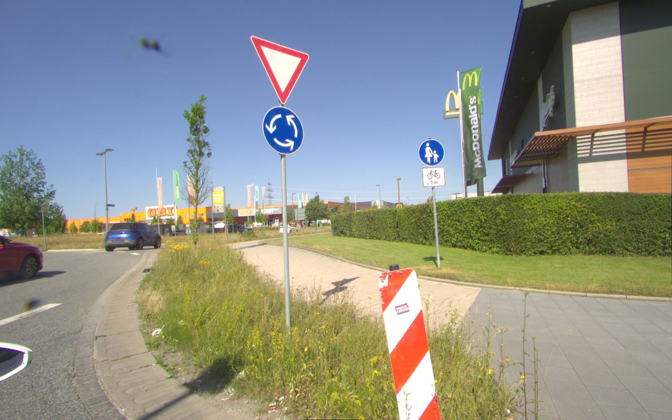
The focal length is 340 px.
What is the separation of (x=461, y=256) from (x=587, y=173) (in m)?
7.50

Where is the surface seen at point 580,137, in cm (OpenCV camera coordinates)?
(974, -304, 1370)

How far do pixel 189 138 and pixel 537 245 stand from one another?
1294 centimetres

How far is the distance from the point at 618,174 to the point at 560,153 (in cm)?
357

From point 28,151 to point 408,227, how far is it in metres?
47.8

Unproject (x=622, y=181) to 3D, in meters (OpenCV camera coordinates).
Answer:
(10.93, -1.29, 13.15)

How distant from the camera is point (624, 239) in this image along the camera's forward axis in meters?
8.54

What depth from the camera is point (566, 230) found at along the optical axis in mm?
9092

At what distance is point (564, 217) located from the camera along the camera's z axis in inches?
357

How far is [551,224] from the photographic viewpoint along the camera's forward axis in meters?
9.20

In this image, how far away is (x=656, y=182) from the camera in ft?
41.9

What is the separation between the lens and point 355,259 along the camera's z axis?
1020 cm

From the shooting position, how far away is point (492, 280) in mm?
6491

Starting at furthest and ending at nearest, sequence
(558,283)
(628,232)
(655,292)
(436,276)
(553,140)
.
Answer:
(553,140)
(628,232)
(436,276)
(558,283)
(655,292)

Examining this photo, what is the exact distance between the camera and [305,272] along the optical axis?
8.72m

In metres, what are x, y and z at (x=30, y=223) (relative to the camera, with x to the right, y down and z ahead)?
(-35.37, 0.76, 39.79)

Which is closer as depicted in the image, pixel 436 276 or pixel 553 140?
pixel 436 276

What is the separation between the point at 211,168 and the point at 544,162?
60.5ft

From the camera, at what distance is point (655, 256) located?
8.25 meters

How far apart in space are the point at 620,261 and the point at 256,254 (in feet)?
37.2

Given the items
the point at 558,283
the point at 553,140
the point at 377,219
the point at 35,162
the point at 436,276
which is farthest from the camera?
the point at 35,162

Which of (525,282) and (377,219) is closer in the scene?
(525,282)

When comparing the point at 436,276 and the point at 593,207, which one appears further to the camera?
the point at 593,207
